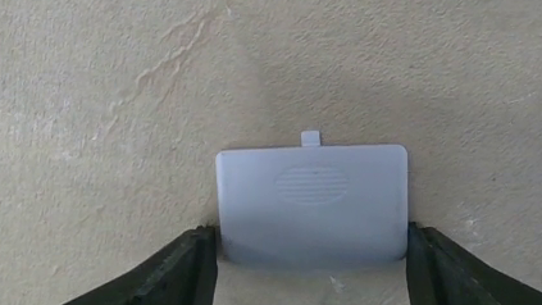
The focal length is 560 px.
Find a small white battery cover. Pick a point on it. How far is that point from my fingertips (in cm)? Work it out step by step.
Where the fingertips would meet: pixel (311, 228), depth ≈ 14.8 cm
Small white battery cover: pixel (310, 197), depth ≈ 14.2 cm
Ahead = object depth - fingertip depth = 14.2 - 14.8 = -0.6 cm
Right of the fingertips ≈ 0.0 cm
Down from the fingertips ≈ -0.9 cm
Total distance = √(ahead² + right² + down²) = √((-0.6)² + 0.0² + (-0.9)²) = 1.1 cm
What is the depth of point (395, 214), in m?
0.144
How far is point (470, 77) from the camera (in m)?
0.139
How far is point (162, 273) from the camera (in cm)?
10.1
